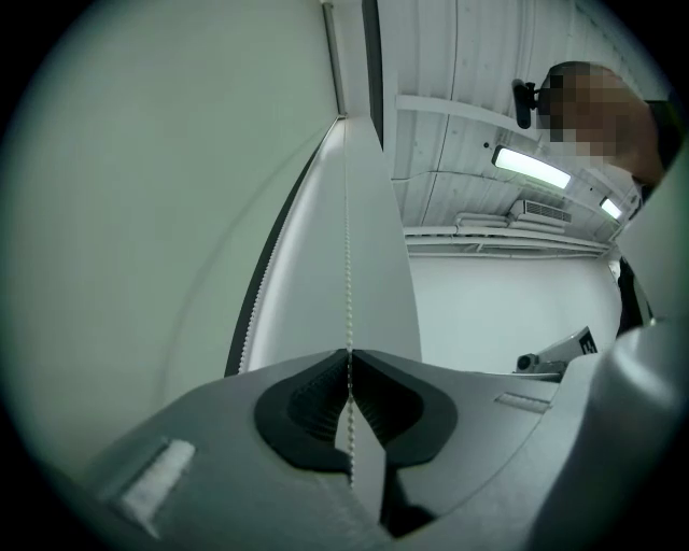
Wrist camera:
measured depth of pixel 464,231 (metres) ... 1.55
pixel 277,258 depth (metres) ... 0.27
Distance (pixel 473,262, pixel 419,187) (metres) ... 1.27
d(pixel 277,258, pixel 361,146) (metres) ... 0.51
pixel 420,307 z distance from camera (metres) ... 1.77
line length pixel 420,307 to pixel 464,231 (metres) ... 1.00
